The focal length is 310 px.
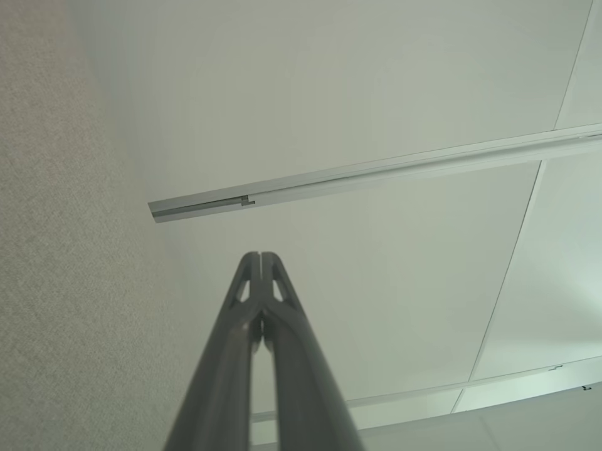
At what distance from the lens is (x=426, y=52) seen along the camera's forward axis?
2.194 ft

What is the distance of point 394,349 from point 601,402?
38.77 inches

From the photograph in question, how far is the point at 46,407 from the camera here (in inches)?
6.06

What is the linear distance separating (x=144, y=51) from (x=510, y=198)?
0.952 m

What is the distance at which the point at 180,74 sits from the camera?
58.8 cm

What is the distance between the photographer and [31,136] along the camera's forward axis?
0.600 ft

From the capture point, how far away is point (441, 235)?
0.894 meters

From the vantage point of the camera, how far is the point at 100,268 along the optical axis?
0.753 feet

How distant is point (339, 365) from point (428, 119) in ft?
2.761

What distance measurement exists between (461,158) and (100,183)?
808mm

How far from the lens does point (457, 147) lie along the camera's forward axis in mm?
788

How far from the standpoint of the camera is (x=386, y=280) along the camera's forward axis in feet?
3.092

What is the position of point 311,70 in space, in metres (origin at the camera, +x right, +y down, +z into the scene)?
(0.022, -0.318, 0.639)

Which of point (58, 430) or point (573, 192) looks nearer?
point (58, 430)

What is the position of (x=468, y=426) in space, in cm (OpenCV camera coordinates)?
(68.7, 82.3, 125.0)

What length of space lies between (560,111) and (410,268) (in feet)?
1.733

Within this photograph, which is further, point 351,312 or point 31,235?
point 351,312

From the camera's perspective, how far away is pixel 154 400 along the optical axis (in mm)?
282

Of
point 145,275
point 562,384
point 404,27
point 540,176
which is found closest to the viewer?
point 145,275

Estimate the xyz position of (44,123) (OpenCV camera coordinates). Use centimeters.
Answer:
(-18.3, -7.4, 19.7)

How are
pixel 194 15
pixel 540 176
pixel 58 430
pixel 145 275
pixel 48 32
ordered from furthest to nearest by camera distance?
pixel 540 176 > pixel 194 15 > pixel 145 275 > pixel 48 32 > pixel 58 430

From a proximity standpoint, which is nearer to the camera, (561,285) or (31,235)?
(31,235)

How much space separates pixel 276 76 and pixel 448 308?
2.889ft
